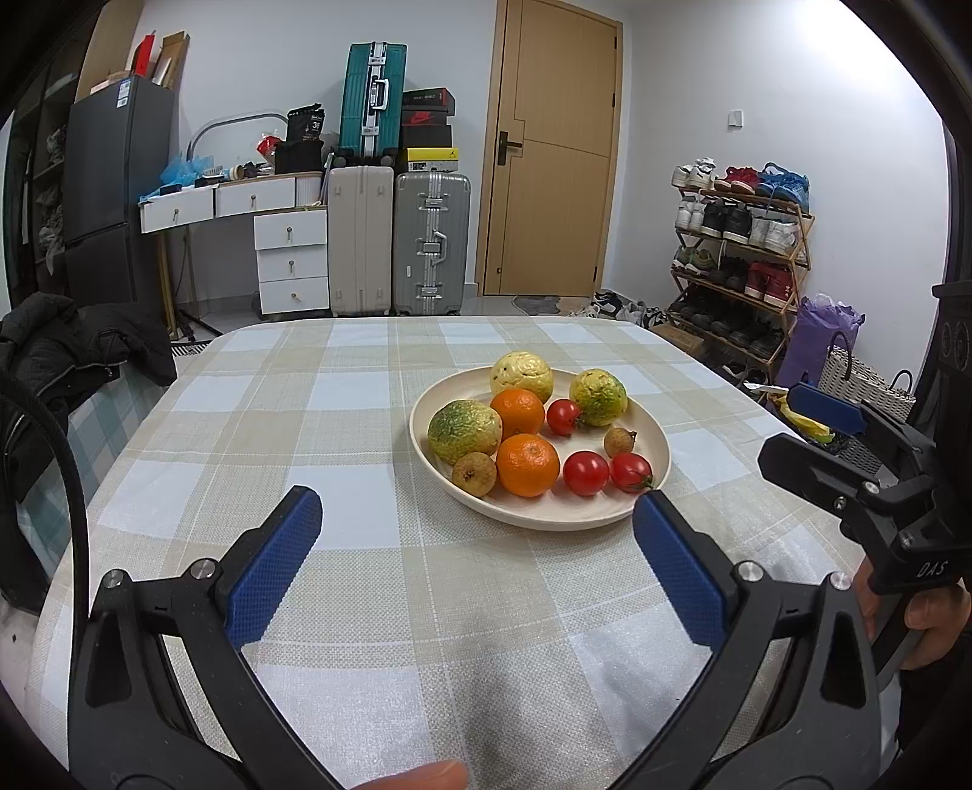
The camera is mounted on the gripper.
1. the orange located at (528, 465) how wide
1.5 in.
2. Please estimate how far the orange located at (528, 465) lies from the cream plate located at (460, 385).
5.1 in.
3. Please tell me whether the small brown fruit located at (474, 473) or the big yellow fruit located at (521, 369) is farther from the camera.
The big yellow fruit.
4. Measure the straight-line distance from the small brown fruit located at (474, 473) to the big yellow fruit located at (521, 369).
4.3 in.
